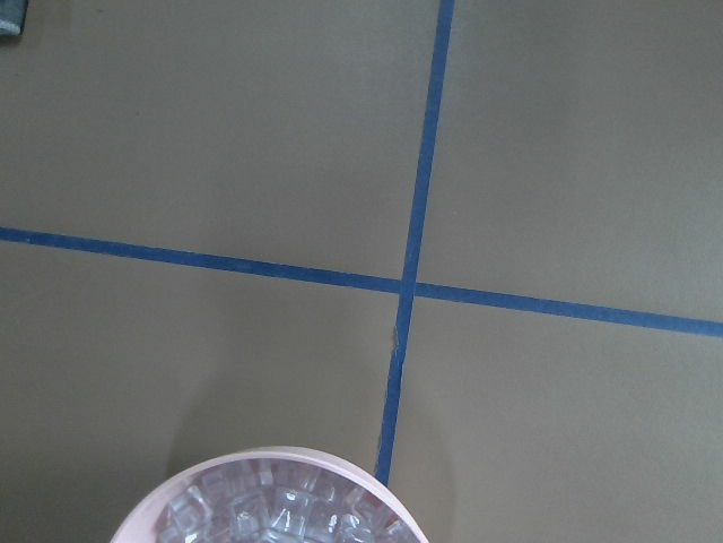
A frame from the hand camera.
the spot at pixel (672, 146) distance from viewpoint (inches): 14.4
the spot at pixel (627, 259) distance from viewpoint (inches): 14.4
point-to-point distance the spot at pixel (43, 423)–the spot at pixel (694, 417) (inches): 18.5
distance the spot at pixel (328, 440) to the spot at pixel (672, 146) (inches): 12.6
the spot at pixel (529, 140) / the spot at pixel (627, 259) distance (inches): 4.3
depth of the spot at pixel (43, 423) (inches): 15.4
